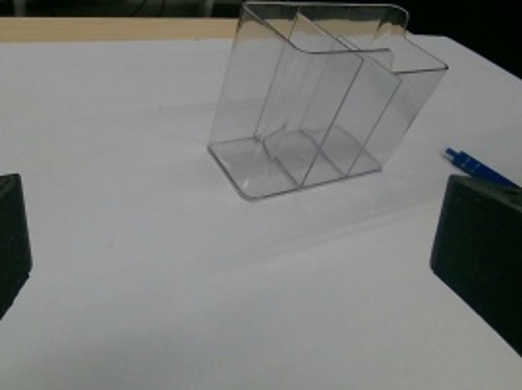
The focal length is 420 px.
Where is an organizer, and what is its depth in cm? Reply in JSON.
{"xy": [319, 99], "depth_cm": 22.3}
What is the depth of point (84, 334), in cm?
18.5
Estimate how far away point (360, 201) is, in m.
0.288
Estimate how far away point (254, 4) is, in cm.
23.5
